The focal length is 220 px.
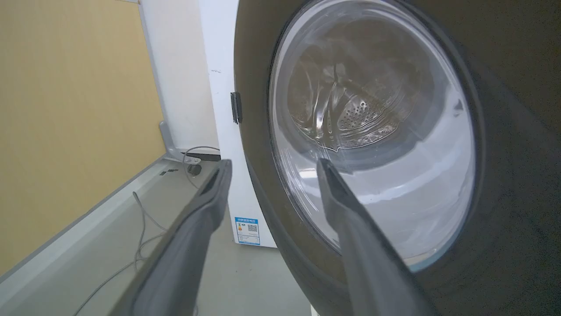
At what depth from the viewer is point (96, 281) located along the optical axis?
60.0cm

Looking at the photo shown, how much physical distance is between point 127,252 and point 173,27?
891mm

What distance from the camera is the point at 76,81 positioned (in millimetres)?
677

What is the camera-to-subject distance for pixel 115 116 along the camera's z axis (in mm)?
828

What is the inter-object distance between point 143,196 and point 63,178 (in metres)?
0.312

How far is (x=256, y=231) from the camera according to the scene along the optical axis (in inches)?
24.52

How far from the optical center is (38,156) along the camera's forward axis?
0.599 metres

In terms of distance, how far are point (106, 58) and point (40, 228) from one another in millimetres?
606

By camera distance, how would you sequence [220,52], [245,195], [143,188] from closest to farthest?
[220,52], [245,195], [143,188]

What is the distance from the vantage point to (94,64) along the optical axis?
0.724 metres

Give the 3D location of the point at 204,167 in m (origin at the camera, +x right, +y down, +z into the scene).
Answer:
(-0.376, 0.079, 1.103)

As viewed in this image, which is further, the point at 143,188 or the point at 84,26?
the point at 143,188

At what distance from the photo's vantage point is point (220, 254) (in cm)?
66.8

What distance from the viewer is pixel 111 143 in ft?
2.691

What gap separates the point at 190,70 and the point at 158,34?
0.199 metres

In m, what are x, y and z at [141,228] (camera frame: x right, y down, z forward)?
(-0.502, 0.282, 0.779)

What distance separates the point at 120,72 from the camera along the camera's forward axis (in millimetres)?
828

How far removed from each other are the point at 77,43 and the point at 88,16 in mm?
105

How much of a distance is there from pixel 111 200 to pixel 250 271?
0.661m

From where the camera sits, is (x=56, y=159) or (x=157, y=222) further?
(x=157, y=222)

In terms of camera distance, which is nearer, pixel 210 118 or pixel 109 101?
pixel 109 101

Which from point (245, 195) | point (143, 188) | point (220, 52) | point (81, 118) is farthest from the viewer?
point (143, 188)

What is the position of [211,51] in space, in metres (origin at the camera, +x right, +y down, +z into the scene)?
(-0.126, -0.196, 0.409)
